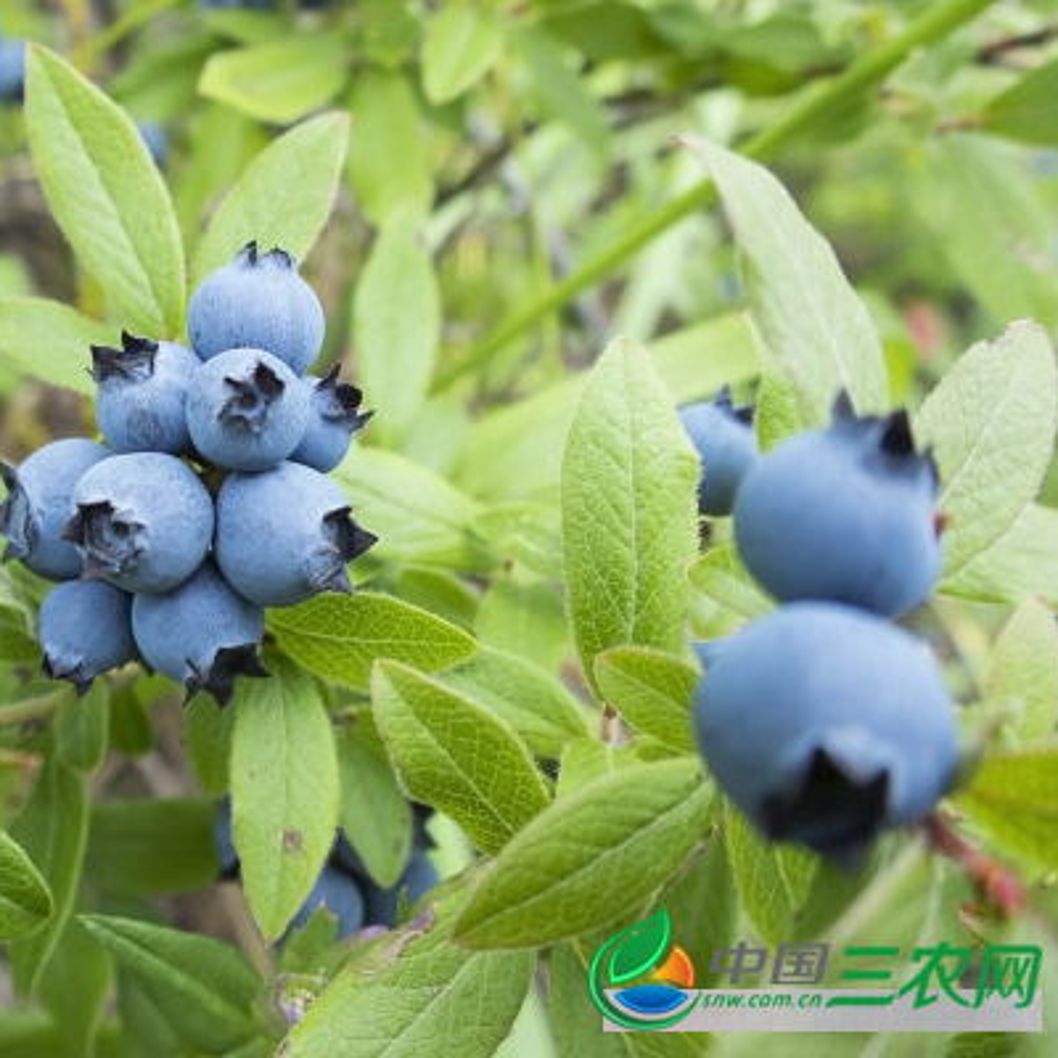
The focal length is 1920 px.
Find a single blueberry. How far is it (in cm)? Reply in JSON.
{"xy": [826, 726], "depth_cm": 8.4}
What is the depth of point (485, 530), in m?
0.14
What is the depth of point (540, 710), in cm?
12.4
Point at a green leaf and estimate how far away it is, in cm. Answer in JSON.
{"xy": [628, 509], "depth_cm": 11.7}
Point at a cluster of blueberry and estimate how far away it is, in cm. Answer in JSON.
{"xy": [831, 633], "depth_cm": 8.6}
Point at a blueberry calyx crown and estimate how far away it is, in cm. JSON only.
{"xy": [11, 517], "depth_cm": 11.6}
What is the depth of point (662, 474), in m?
0.12
